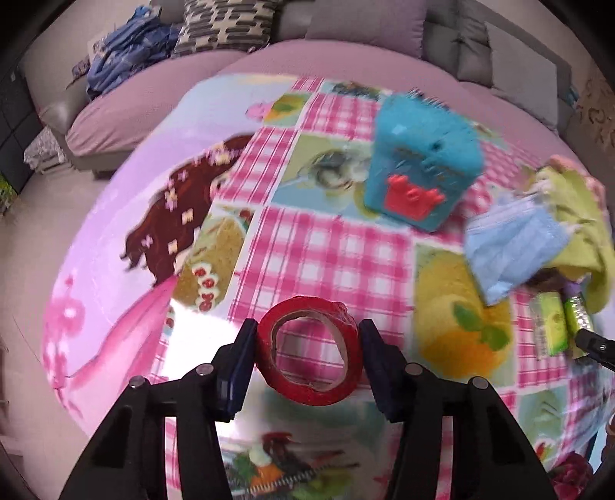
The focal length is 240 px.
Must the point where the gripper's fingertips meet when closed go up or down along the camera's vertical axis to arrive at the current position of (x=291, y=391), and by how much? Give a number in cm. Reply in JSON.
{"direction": "down", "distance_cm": 2.4}

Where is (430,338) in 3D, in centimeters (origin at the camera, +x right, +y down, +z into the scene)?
(8.9, 5.3, 14.7)

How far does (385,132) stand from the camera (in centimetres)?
12.4

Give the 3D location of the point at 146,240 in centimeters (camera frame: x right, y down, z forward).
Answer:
(-14.1, -2.2, 17.3)

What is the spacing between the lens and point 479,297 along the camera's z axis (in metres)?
0.16

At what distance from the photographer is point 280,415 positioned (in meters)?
0.12

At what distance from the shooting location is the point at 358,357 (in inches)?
4.09

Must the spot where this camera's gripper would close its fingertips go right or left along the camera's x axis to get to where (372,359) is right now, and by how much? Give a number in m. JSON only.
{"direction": "right", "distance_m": 0.026}

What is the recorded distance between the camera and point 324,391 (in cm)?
10.0

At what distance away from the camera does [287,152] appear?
22.4cm

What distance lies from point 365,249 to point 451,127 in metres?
0.11

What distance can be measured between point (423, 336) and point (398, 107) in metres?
0.16

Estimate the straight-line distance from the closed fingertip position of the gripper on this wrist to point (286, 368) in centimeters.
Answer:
3.4

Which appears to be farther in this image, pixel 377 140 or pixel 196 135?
pixel 196 135

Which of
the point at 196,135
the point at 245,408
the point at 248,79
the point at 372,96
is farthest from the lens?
the point at 248,79

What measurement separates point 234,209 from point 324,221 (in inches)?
2.98

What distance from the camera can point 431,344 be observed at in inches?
5.71

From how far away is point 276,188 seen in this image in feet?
0.66

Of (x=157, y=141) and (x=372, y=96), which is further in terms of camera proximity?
(x=372, y=96)

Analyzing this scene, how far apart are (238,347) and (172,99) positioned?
2.243 feet

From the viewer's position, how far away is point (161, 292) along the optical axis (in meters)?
0.16

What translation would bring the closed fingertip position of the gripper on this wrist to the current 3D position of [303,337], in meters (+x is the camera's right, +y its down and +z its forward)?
(-0.001, 0.012, 0.017)

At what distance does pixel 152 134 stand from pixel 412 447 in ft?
1.34

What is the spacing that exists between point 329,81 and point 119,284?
0.43 m

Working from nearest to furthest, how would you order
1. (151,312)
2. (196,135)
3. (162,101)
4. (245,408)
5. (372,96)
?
(245,408) < (151,312) < (196,135) < (372,96) < (162,101)

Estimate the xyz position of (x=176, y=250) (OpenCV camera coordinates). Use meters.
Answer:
(-0.106, -0.011, 0.171)
